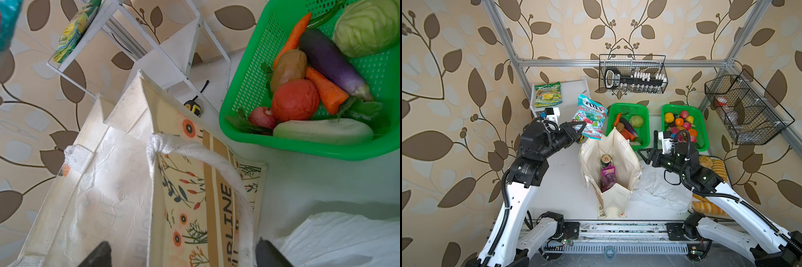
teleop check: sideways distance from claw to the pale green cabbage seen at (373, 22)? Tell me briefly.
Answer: Roughly 28.1 centimeters right for the pale green cabbage seen at (373, 22).
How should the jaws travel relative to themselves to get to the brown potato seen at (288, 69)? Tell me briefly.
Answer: Head 20.3 centimeters right, 3.6 centimeters up and 32.4 centimeters forward.
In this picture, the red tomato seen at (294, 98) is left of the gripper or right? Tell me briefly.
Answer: Looks like right.
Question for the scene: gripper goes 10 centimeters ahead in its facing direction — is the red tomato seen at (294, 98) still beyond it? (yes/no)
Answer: Yes.
